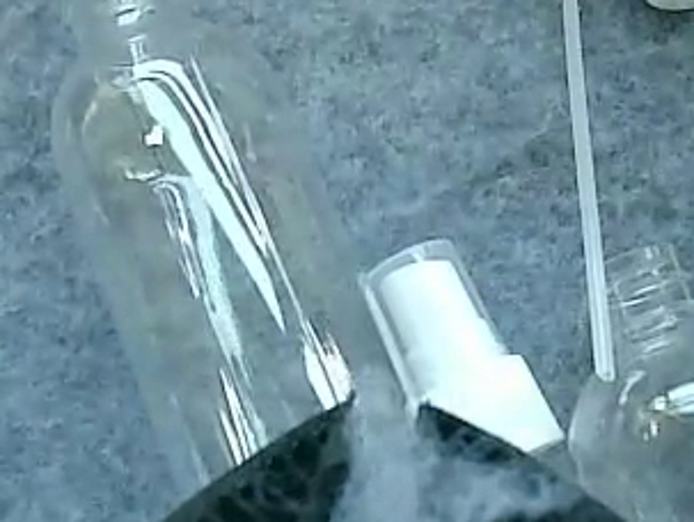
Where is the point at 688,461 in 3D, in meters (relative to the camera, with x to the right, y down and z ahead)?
(0.058, 0.034, 0.173)

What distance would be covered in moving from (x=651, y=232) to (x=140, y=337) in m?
0.100

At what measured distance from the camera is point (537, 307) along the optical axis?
0.639 ft

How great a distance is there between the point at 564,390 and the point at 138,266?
83mm

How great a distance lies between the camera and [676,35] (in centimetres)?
20.9

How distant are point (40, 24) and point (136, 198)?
0.168ft

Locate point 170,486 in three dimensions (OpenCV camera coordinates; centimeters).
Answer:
(-3.2, 4.1, 19.1)

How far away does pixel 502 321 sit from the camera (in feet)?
0.639

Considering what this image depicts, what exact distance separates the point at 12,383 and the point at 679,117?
0.139 meters

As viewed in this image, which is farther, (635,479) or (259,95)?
(259,95)

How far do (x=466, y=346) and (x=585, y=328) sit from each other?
0.029m

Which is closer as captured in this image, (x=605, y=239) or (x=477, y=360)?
(x=477, y=360)

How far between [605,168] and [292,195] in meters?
0.062

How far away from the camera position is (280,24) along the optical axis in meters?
0.217

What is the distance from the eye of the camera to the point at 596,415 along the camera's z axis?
17.8cm

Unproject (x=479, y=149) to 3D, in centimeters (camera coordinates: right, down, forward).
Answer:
(2.7, -2.2, 20.5)

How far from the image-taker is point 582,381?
190mm

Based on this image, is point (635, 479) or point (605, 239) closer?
point (635, 479)

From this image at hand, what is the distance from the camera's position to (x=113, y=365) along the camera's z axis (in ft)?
0.651

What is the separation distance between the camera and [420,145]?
0.678ft

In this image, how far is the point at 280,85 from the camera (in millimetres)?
213
